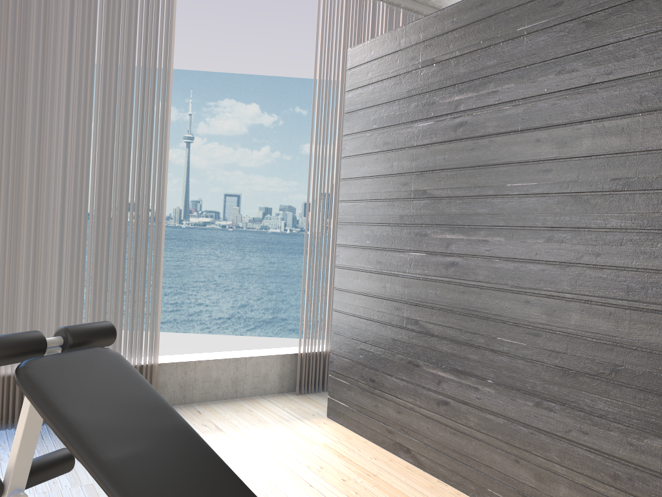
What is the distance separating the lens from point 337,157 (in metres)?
3.86

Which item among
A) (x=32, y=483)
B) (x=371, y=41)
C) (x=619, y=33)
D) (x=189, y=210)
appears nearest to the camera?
(x=32, y=483)

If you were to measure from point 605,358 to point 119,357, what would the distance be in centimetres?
158

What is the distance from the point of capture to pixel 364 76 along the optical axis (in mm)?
3163

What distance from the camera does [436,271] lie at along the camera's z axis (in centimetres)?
263

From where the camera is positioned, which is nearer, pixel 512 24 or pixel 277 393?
pixel 512 24

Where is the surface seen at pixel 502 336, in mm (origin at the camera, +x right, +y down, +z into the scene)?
(688, 351, 2300)

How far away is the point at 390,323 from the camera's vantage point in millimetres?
2894

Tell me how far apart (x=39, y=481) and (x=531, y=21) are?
2386 mm

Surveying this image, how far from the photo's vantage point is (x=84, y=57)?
2978 mm

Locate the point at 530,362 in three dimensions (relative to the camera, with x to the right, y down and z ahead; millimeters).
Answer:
(761, 433, 2186)

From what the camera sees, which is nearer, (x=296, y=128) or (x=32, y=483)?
(x=32, y=483)

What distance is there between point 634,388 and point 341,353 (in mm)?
1682

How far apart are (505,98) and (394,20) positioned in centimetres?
208

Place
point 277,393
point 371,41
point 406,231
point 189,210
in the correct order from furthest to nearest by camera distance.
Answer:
point 189,210, point 277,393, point 371,41, point 406,231

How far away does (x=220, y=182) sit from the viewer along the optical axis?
32.2m

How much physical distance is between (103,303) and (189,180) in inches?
1183

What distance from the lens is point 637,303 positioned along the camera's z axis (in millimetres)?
1849

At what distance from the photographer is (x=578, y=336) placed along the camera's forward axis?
79.6 inches

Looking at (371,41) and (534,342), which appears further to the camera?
(371,41)

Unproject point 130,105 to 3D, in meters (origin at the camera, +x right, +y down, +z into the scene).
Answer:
(-1.09, -0.78, 3.11)

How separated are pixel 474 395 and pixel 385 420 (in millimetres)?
640

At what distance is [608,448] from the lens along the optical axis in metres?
1.91
